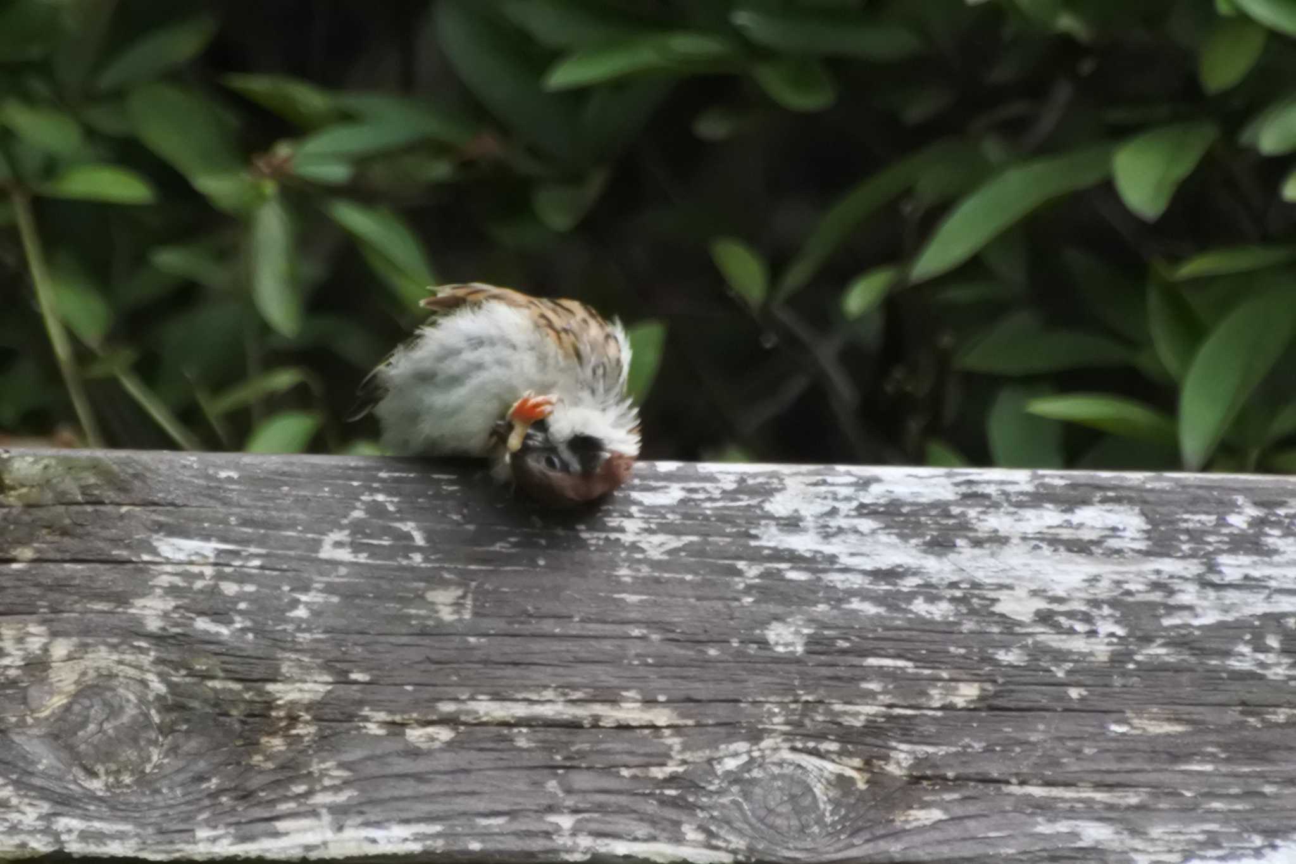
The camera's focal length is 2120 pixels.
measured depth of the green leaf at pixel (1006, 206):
538 mm
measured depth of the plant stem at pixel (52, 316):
595 mm
